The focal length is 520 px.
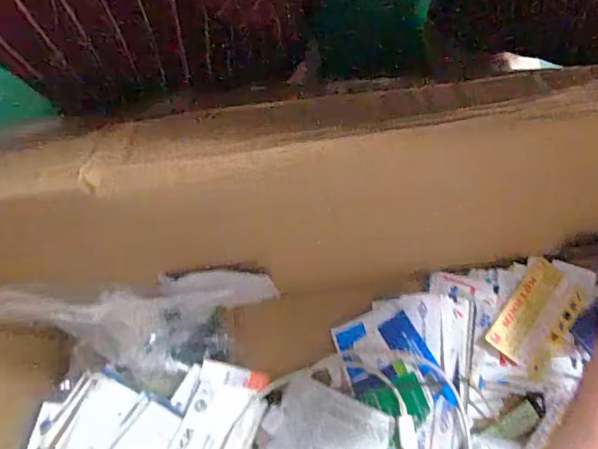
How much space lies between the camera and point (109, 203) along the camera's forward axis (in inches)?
15.50

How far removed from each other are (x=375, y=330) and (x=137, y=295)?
175 millimetres

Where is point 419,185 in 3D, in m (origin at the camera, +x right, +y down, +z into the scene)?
(0.108, -0.034, 0.444)

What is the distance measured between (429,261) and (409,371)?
0.096m

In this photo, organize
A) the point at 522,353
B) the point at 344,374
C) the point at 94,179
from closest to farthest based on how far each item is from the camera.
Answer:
the point at 94,179 → the point at 522,353 → the point at 344,374

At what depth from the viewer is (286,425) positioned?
416 mm

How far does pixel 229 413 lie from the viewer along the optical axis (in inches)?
16.56

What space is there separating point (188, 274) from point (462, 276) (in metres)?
0.214

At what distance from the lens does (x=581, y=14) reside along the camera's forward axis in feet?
0.849

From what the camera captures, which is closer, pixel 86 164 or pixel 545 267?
pixel 86 164

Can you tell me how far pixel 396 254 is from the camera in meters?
0.445

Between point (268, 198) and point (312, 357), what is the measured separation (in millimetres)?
133

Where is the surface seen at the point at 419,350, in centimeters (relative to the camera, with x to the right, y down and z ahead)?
(9.6, 9.9, 40.1)

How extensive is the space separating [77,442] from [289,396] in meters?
0.142

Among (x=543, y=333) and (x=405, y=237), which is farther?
(x=405, y=237)

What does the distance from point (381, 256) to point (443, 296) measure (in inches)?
2.54

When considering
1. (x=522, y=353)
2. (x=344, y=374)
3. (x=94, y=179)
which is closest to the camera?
(x=94, y=179)

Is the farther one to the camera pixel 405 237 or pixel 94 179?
pixel 405 237

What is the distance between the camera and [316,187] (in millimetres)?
447

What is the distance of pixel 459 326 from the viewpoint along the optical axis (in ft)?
1.327

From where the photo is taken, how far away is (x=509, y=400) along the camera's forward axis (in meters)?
0.394

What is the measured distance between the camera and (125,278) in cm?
39.4

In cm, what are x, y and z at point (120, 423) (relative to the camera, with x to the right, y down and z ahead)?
(-11.9, 14.1, 41.2)
